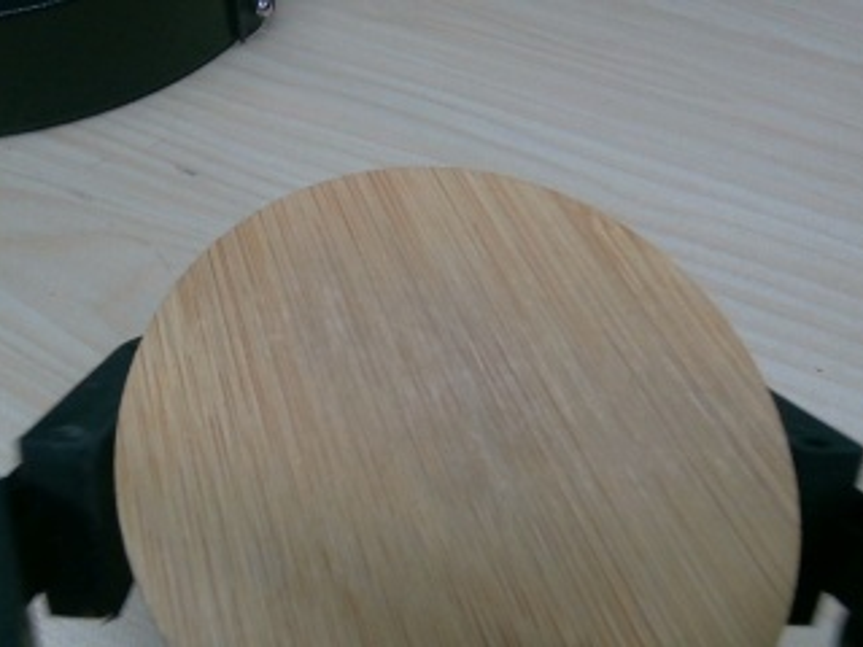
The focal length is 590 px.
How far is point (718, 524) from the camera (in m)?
0.062
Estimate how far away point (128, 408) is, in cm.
6.9
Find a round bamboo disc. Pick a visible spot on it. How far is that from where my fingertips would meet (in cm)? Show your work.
Where the fingertips would meet: at (398, 368), depth ≈ 11.2 cm
Round bamboo disc: at (457, 416), depth ≈ 6.7 cm
Forward = object depth - fingertip depth = 6.7 - 11.2 = -4.5 cm
Right of the fingertips ≈ 0.3 cm
Down from the fingertips ≈ 0.2 cm
Total distance = √(forward² + right² + down²) = √((-4.5)² + 0.3² + 0.2²) = 4.5 cm
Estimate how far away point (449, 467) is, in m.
0.065
